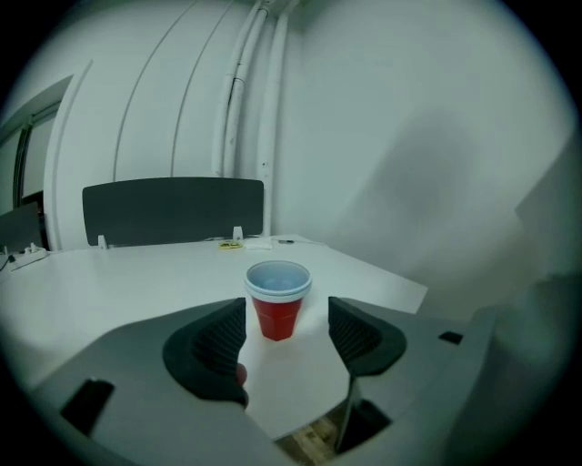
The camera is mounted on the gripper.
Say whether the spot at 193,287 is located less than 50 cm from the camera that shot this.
yes

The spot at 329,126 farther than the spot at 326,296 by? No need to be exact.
approximately 35 cm

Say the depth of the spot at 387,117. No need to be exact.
approximately 35 cm

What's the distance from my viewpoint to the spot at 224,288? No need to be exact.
approximately 24 cm

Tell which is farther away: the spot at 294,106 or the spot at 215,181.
the spot at 294,106

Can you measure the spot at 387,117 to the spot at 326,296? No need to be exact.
approximately 62 cm

